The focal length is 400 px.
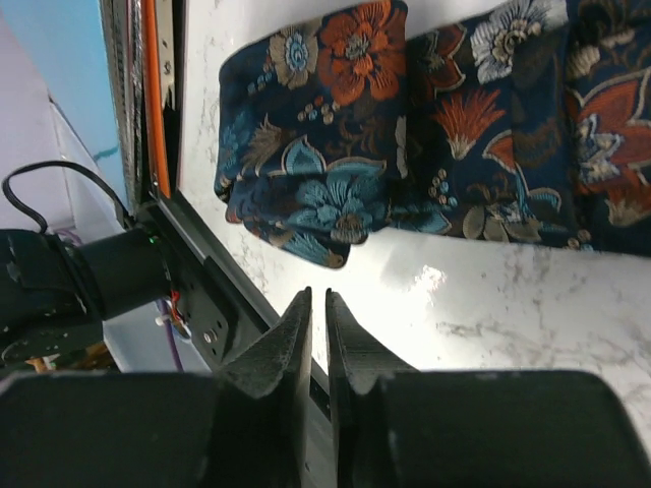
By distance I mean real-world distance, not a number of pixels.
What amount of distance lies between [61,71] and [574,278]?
1.175 feet

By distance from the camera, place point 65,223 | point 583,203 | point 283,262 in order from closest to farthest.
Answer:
point 583,203 → point 283,262 → point 65,223

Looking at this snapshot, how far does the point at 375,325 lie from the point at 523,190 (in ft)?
0.333

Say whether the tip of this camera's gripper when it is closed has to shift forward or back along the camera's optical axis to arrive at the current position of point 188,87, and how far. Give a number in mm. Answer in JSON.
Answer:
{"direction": "forward", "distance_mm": 86}

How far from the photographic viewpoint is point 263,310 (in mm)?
261

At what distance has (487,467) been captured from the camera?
3.0 cm

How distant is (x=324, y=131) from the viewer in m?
0.113

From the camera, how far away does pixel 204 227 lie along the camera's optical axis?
0.936 feet

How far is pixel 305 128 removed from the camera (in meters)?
0.116

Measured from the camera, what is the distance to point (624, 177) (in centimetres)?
8.5

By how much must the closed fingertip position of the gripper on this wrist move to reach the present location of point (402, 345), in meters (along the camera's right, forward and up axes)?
(0.036, 0.025, -0.023)

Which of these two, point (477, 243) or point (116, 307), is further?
point (116, 307)

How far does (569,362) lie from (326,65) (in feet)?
0.380

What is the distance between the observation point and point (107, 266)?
29.1cm

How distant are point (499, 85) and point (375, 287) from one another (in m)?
0.097

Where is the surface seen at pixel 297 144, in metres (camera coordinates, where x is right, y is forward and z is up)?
(-0.008, 0.115, 0.029)

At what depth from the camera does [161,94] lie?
0.771 ft

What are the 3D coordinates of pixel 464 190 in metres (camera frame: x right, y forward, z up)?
(0.041, 0.117, 0.016)

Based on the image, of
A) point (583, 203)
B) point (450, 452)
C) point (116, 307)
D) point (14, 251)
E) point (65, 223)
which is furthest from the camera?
point (65, 223)

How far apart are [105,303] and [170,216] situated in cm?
8.2

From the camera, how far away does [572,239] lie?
10.0cm

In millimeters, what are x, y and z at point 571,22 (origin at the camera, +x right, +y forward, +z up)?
(54, 86, 49)

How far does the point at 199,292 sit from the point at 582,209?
10.18 inches

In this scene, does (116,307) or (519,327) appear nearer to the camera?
(519,327)

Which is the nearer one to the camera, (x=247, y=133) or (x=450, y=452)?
(x=450, y=452)

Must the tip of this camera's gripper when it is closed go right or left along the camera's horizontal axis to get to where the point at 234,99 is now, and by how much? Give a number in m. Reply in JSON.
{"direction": "left", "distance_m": 0.030}

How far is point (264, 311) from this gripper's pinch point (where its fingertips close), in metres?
0.119
